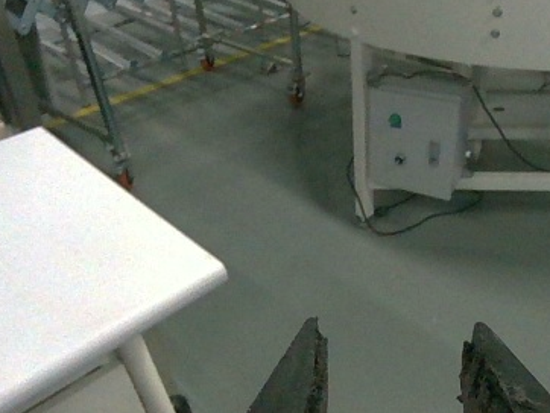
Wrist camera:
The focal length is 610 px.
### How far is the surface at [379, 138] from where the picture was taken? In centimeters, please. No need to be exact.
173 centimeters

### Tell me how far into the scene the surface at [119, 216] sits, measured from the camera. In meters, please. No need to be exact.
0.72 meters

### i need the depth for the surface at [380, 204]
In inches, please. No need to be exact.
80 inches

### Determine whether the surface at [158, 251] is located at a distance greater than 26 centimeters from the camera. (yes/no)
Yes

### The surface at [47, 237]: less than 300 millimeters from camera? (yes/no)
No

